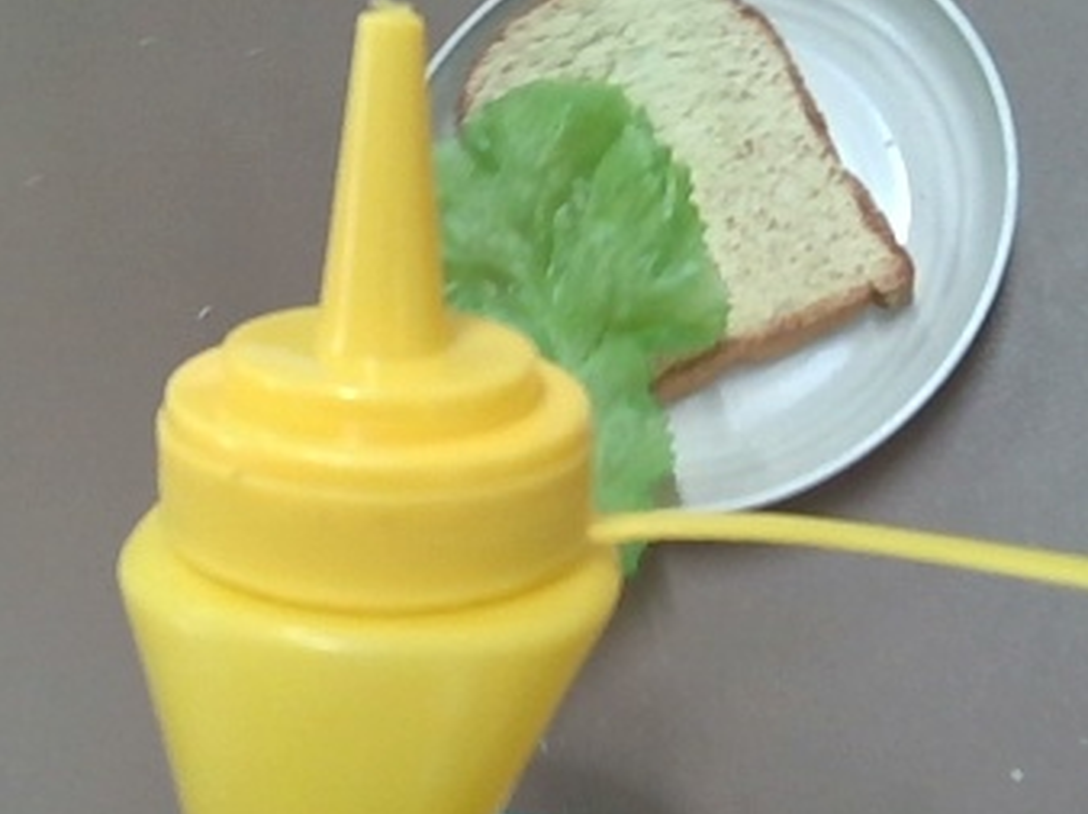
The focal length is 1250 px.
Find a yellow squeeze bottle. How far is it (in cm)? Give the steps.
Position in the image: (368, 571)
Opposite edges: (156, 507), (557, 698)
Apparent size = sqrt((557 - 156)^2 + (698 - 507)^2) = 444 px
Actual size ≈ 3.5 cm
Depth = focal length * actual size / apparent size = 1250 * 3.5 / 444 = 9.9 cm
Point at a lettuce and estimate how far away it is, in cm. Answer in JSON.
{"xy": [574, 246], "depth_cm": 36.5}
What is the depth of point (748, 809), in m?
0.35
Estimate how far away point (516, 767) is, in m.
0.10
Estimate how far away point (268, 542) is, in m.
0.09
